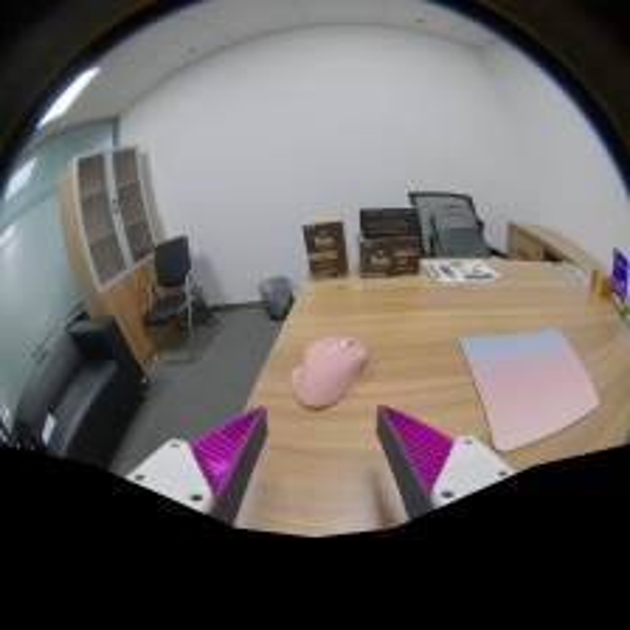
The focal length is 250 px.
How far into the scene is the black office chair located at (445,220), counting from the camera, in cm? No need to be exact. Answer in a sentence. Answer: The depth of the black office chair located at (445,220) is 111 centimetres.
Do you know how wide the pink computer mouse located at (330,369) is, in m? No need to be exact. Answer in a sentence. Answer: The pink computer mouse located at (330,369) has a width of 0.07 metres.
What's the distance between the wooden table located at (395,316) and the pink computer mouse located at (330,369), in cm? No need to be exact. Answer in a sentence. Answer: The direct distance between the wooden table located at (395,316) and the pink computer mouse located at (330,369) works out to 20 centimetres.
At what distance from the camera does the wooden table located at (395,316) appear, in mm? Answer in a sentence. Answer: The camera sees the wooden table located at (395,316) at a depth of 442 millimetres.
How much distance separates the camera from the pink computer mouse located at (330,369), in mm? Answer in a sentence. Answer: In camera coordinates, the pink computer mouse located at (330,369) has a depth of 302 millimetres.
